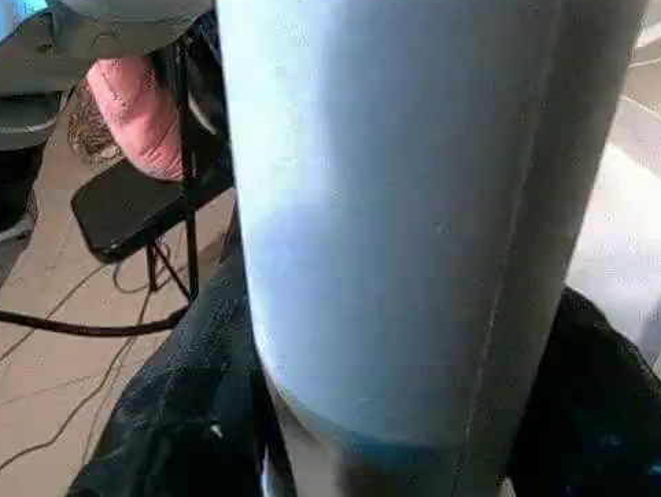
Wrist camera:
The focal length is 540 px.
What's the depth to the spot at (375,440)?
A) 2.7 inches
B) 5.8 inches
A) 2.7 inches
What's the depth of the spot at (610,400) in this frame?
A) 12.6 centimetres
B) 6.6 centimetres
B) 6.6 centimetres
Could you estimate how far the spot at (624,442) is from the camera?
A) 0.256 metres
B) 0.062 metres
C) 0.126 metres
B) 0.062 metres
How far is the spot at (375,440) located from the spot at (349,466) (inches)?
0.3 inches.
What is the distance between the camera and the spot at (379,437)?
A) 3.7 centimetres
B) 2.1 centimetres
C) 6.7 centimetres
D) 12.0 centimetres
C) 6.7 centimetres
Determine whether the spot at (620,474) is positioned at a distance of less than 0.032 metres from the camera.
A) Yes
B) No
B) No
